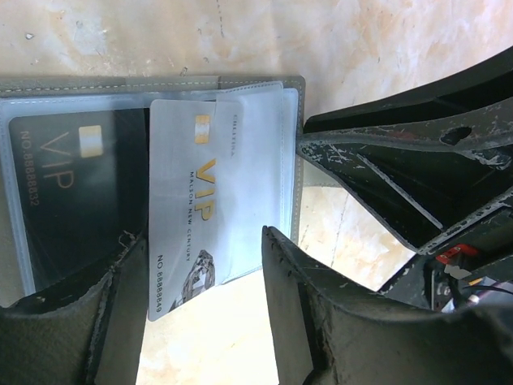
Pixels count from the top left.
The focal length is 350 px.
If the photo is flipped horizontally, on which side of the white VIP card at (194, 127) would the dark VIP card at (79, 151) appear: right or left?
right
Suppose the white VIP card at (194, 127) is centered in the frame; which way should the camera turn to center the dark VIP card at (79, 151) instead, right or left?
left
